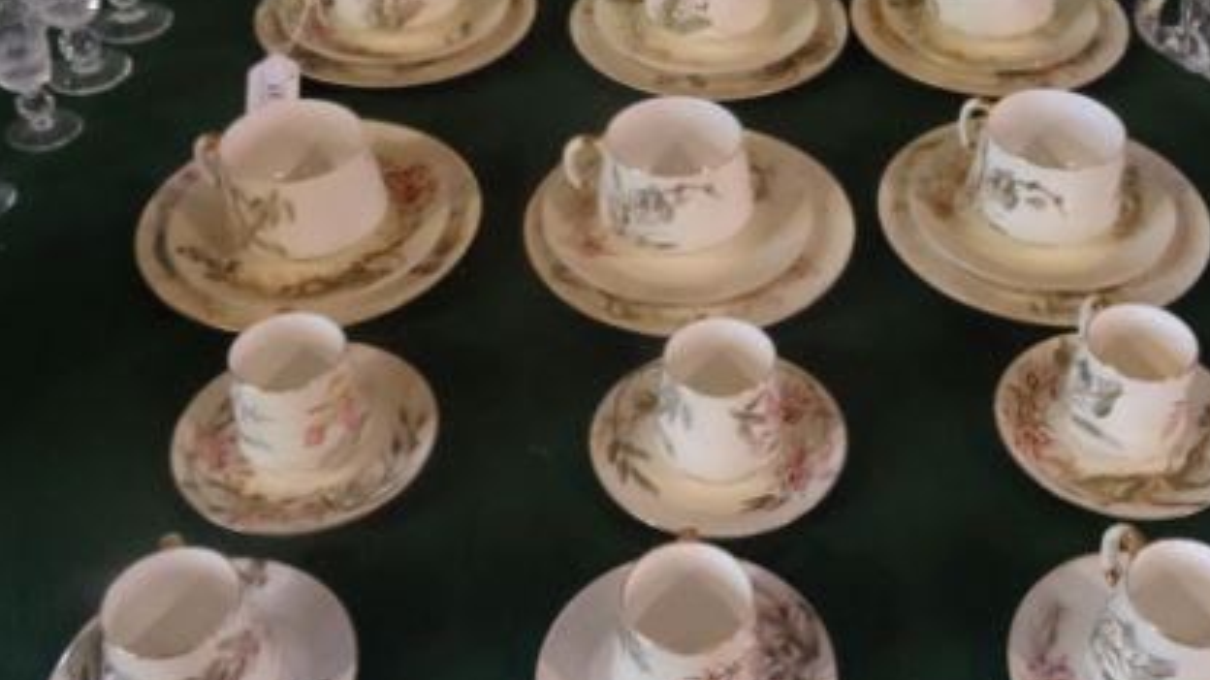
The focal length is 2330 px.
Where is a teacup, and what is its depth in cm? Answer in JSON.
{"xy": [1176, 634], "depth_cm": 94.8}
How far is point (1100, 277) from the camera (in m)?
1.125
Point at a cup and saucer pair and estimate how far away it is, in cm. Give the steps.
Location: (335, 280)
Endpoints: (135, 254), (478, 193)
Apparent size = √((478 − 135)² + (254 − 193)²) = 348 px
Real size ≈ 17.0 cm
Distance = focal length × real size / apparent size = 2330 × 17.0 / 348 = 113.8 cm
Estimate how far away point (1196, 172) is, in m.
1.220
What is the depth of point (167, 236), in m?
1.147
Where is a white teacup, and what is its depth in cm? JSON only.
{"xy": [687, 649], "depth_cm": 92.3}
